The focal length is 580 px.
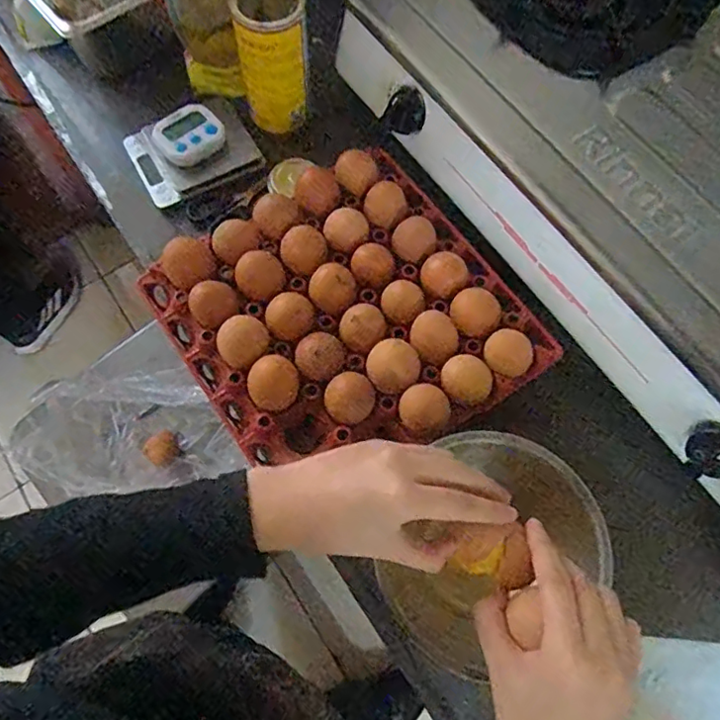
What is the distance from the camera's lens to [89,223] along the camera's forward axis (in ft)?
4.890

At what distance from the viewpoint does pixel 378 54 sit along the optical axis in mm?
576

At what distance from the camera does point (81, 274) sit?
4.904 ft

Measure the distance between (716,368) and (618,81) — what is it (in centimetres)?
28.4

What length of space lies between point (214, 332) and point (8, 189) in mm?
1161

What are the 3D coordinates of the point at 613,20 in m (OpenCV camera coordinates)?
(0.251, -0.337, 0.572)

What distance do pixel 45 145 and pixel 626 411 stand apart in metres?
1.383

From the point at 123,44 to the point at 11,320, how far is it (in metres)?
1.038

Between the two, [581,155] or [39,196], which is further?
[39,196]

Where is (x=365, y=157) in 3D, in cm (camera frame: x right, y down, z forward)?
(0.5, -19.9, 56.8)

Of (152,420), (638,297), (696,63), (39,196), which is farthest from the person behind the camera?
(39,196)

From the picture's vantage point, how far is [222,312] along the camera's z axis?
510mm

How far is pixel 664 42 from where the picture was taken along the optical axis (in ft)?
1.831

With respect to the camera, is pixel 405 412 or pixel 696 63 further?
pixel 696 63

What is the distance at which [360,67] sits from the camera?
1.940 feet

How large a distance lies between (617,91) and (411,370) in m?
0.329

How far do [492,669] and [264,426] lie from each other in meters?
0.249

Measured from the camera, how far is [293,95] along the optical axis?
1.965 ft

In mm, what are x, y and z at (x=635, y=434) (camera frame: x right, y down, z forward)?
(254, 69, 531)

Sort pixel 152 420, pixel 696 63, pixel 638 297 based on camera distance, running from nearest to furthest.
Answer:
1. pixel 638 297
2. pixel 696 63
3. pixel 152 420

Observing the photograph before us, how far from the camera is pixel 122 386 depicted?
2.758 feet

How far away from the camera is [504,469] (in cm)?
43.6
